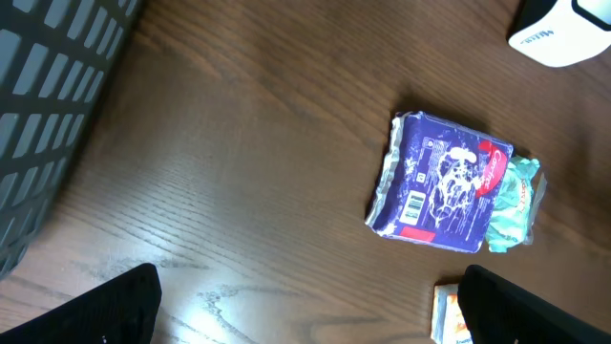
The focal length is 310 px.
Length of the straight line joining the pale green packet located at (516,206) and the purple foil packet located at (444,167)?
122 mm

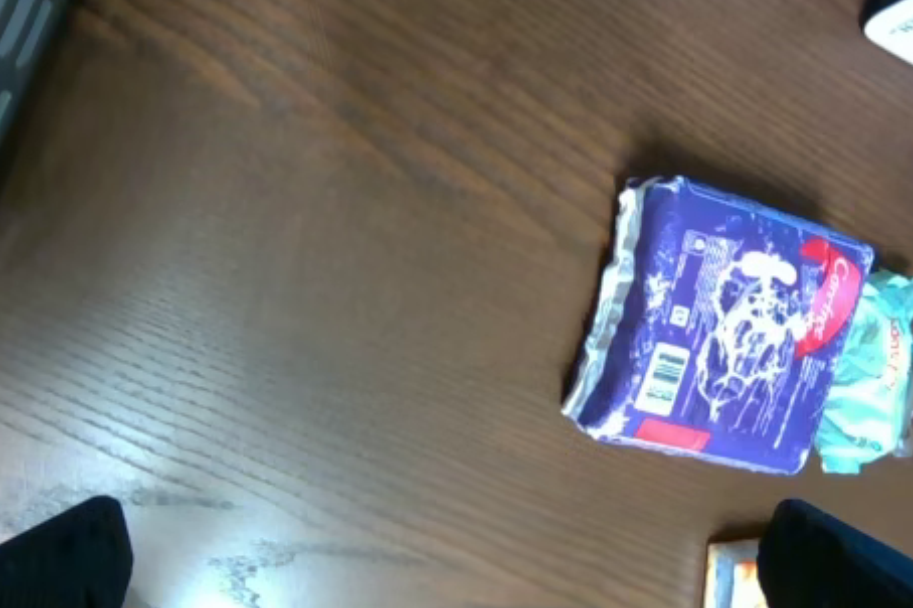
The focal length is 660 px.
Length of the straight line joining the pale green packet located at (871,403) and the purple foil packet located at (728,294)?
124 mm

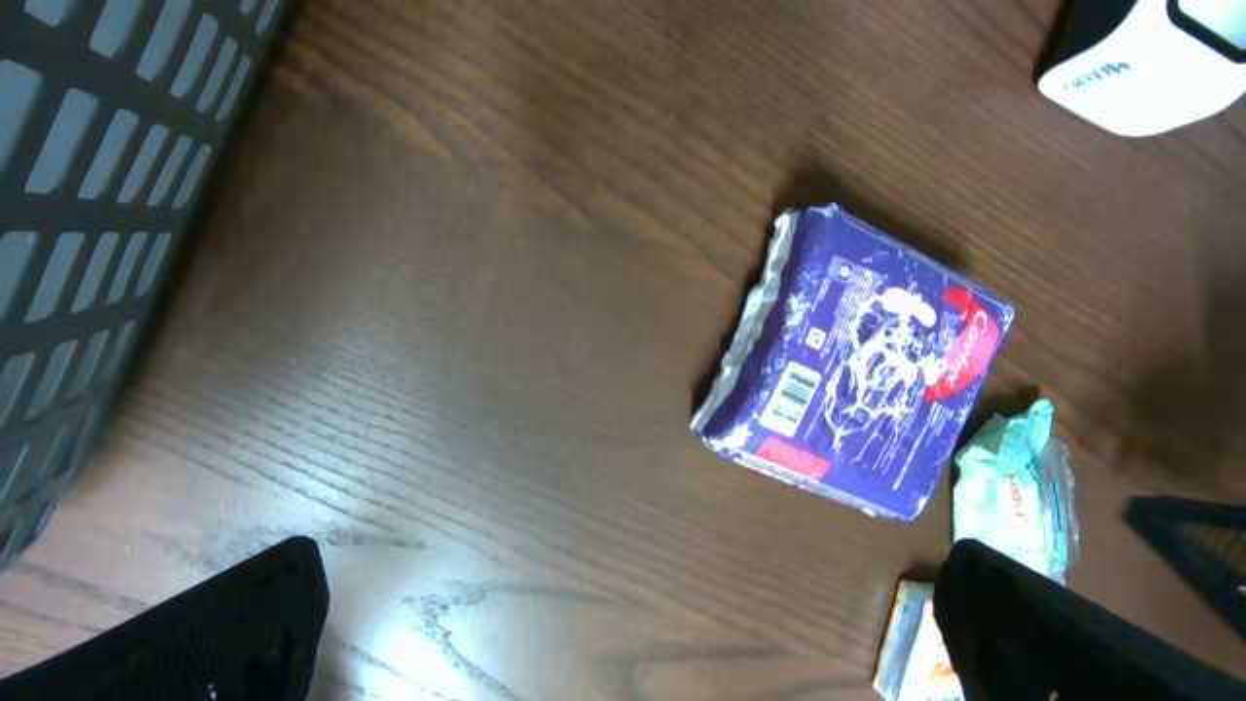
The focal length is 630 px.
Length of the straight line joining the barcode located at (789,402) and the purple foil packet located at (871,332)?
52 mm

